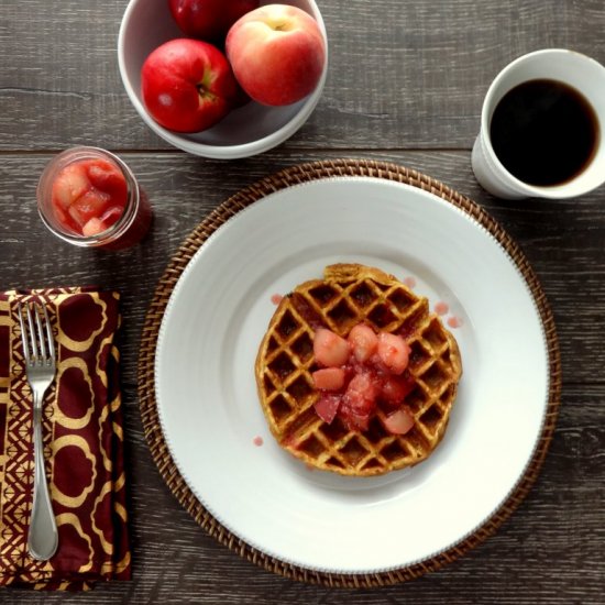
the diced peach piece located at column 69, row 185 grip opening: 0.9 inches
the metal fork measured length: 7.3 inches
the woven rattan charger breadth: 12.2 inches
